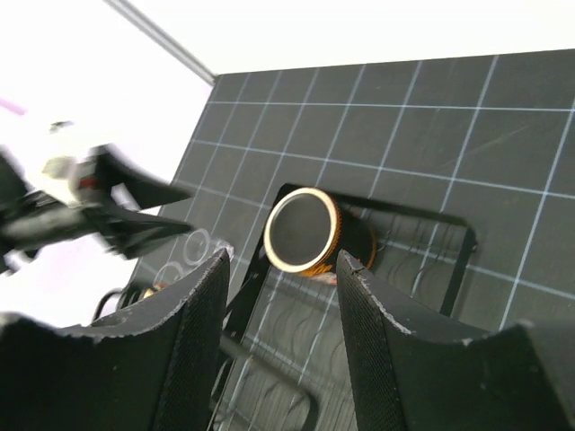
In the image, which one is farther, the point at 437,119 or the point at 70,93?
the point at 70,93

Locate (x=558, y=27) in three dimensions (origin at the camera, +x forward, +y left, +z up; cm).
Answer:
(42.8, -33.1, 23.0)

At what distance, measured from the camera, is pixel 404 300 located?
0.307ft

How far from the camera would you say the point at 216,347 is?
0.120 m

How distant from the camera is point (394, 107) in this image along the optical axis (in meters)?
0.559

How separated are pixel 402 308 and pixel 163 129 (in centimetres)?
89.7

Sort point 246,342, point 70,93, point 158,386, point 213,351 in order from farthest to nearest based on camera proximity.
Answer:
point 70,93 → point 246,342 → point 213,351 → point 158,386

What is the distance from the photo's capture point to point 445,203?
465 millimetres

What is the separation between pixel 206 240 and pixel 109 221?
1.131 feet

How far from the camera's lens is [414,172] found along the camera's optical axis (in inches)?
19.84

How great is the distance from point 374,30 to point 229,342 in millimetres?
514

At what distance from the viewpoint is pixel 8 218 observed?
0.379 m

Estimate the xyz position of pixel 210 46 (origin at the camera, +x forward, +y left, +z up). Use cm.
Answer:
(80.0, 17.9, 38.7)

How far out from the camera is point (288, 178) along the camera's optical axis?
646 mm

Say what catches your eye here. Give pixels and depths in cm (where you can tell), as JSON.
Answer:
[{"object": "black wire dish rack", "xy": [454, 260]}, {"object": "large dark patterned mug", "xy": [305, 231], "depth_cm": 41.5}]

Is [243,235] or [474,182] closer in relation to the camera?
[474,182]

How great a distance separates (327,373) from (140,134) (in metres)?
0.682

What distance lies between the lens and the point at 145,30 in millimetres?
788
